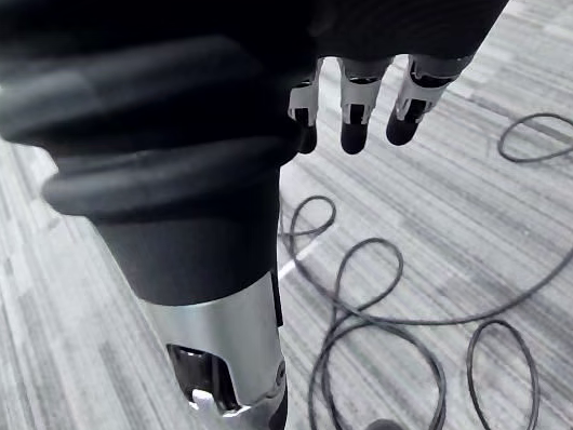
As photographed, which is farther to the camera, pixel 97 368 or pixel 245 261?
pixel 97 368

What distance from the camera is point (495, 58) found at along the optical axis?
591 millimetres

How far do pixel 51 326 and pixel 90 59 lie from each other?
2.645 feet

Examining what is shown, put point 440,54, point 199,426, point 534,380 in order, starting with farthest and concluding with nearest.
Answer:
point 199,426 > point 534,380 > point 440,54

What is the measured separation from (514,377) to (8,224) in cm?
116.3

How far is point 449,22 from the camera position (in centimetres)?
7.9

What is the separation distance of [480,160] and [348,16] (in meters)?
0.525

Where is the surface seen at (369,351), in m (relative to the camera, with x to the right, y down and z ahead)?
(0.110, 0.182, 0.428)

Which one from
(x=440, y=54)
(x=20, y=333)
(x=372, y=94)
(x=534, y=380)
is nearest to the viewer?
(x=440, y=54)

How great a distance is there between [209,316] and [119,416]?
595 mm

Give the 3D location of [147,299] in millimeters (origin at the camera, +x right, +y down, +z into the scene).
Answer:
(-26, 16, 63)

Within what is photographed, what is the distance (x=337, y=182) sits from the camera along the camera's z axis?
589mm

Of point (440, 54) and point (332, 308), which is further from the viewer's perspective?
point (332, 308)

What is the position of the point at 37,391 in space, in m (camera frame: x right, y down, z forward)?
(-0.449, 0.319, 0.598)

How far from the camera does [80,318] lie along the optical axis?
655mm

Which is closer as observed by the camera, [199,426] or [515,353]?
[515,353]

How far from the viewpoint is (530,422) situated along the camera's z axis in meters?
0.330

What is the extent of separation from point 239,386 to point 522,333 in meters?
0.435

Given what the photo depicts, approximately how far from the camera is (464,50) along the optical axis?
94mm

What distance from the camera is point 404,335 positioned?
1.381 feet

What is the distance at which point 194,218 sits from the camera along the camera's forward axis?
0.054m

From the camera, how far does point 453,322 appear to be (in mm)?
407

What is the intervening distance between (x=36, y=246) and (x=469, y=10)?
100.6 centimetres
